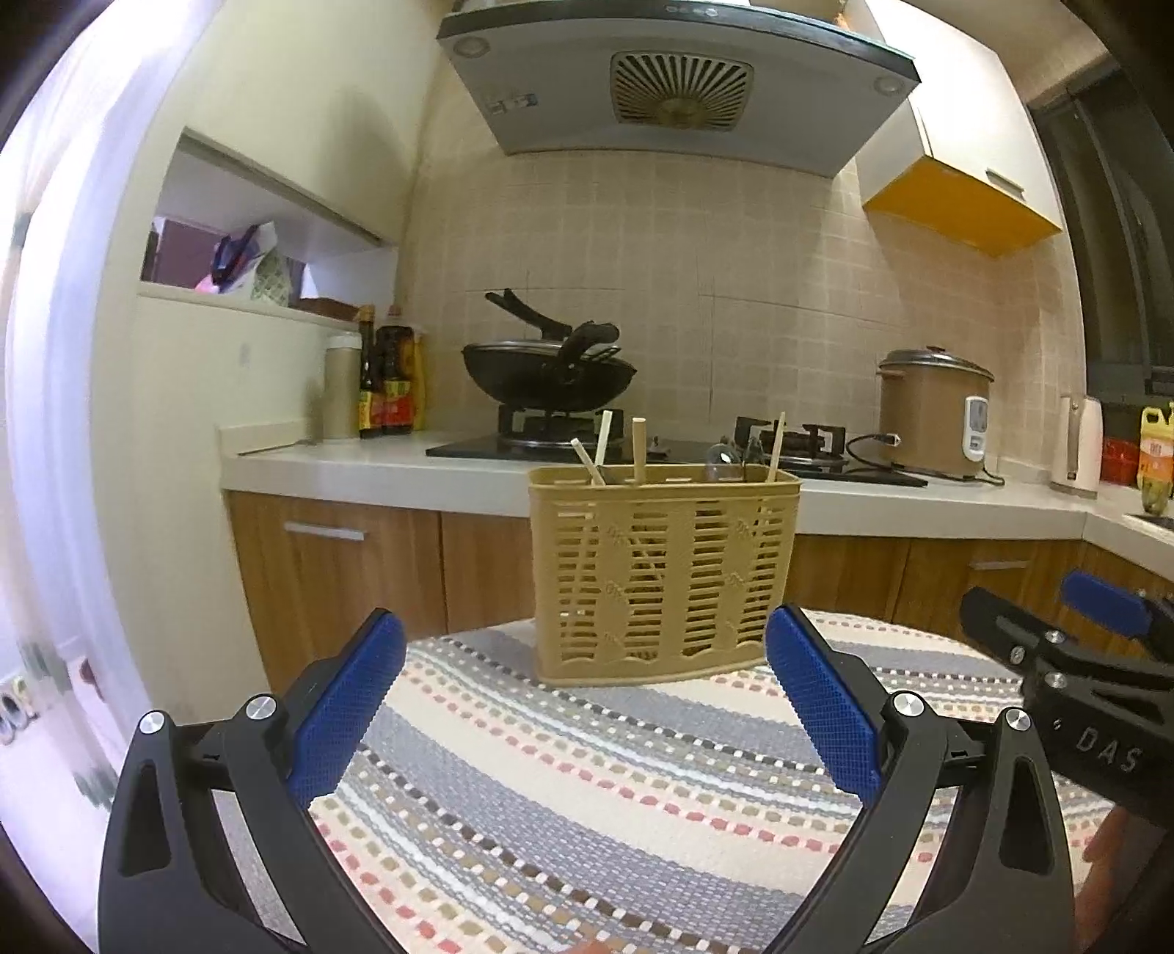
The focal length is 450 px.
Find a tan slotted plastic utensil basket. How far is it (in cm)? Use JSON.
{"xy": [664, 573], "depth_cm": 28.2}
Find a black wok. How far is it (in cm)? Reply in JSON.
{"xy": [551, 374], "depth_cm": 65.6}
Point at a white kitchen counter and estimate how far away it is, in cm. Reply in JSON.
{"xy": [916, 505], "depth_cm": 44.9}
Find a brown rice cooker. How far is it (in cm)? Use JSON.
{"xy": [936, 410], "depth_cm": 66.2}
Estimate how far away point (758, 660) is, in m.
0.311
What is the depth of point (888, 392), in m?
0.771
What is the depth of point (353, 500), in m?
0.511
